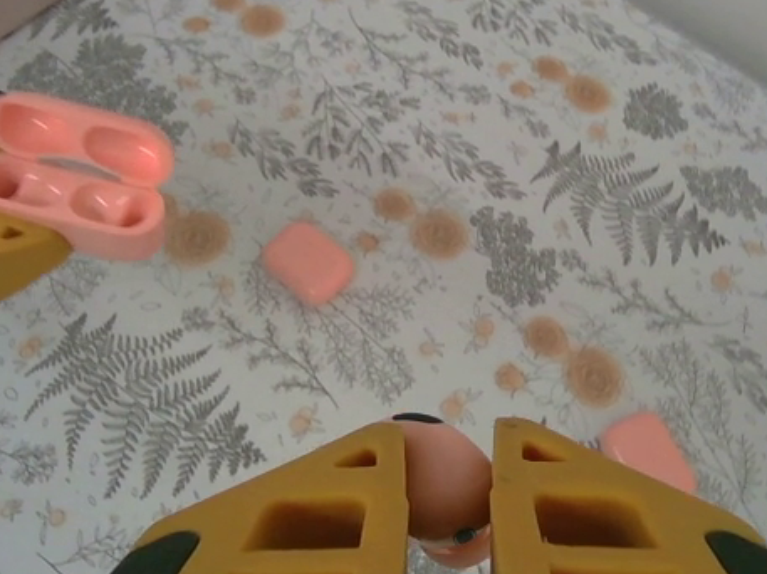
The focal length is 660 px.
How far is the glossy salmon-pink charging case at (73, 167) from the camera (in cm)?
22.0
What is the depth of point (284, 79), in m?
0.551
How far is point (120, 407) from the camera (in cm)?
40.3
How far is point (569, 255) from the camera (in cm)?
48.9
